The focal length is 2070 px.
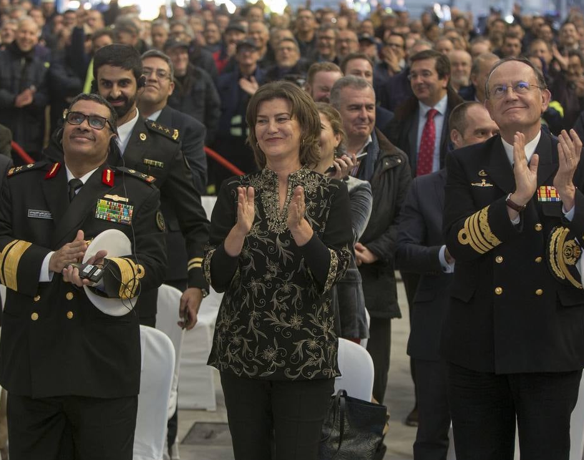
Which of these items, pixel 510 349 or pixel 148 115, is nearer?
pixel 510 349

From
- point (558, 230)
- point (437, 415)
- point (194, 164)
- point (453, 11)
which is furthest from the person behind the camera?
point (453, 11)

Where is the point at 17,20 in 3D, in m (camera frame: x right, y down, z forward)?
(-2.68, -2.04, 20.24)

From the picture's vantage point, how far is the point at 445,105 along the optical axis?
1317 centimetres

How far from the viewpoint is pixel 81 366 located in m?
7.21

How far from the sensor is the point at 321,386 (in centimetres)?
712

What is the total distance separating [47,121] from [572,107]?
16.5 ft

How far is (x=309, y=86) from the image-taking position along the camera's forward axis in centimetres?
1285

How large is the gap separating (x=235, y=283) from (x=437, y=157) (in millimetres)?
5733

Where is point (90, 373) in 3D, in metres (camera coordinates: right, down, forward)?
(-0.70, 0.50, 7.24)

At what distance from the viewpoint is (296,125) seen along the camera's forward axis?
292 inches

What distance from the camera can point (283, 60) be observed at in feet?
60.8

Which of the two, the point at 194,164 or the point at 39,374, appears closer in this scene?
the point at 39,374

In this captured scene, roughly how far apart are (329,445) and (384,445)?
120 inches

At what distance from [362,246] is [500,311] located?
308cm

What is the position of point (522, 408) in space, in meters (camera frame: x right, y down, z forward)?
(0.78, 0.60, 6.97)

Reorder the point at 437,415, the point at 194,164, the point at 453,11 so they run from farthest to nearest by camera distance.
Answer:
the point at 453,11, the point at 194,164, the point at 437,415

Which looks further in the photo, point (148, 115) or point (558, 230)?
point (148, 115)

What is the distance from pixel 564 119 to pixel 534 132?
1169 centimetres

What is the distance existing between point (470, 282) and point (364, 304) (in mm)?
2534

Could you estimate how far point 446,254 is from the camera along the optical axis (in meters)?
8.70

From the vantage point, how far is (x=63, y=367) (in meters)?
7.19

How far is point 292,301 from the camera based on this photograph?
278 inches
